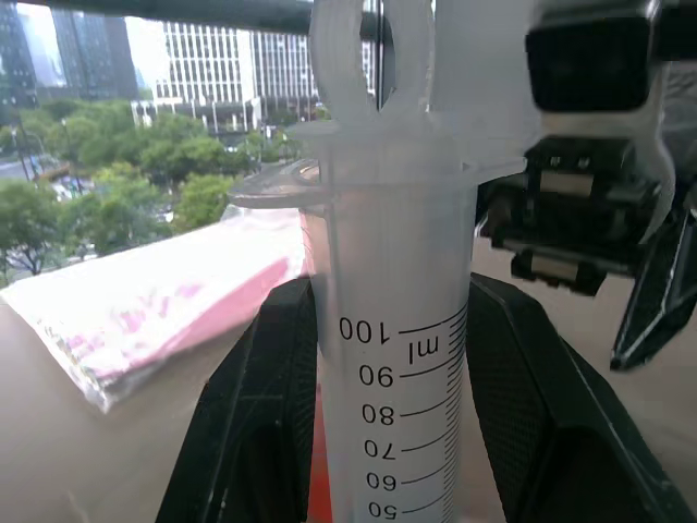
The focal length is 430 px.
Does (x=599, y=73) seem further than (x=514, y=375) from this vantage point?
Yes

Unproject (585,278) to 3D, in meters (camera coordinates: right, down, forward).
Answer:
(0.094, 0.006, 0.167)

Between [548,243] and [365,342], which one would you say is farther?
[548,243]

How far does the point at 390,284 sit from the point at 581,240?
115 millimetres

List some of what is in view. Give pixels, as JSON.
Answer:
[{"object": "pale worktop", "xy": [65, 459]}, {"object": "large clear plastic syringe", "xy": [398, 361]}]

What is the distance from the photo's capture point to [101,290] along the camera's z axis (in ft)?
1.471

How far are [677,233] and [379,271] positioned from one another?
0.372 ft

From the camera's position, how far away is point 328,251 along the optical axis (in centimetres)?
8.6

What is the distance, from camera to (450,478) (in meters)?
0.105

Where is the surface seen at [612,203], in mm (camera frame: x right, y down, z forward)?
(94, -21, 150)

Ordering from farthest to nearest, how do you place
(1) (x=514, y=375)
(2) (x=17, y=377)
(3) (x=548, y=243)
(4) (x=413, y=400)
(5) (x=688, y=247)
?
(2) (x=17, y=377) > (3) (x=548, y=243) > (5) (x=688, y=247) > (4) (x=413, y=400) > (1) (x=514, y=375)

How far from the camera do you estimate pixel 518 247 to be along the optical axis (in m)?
0.176

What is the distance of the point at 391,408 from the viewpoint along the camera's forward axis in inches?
3.60

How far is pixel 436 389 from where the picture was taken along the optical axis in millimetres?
92

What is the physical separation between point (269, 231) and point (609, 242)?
0.485 m

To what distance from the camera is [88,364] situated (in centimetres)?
33.7

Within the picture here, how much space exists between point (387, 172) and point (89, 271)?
51.6 cm

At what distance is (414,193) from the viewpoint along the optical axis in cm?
7.9
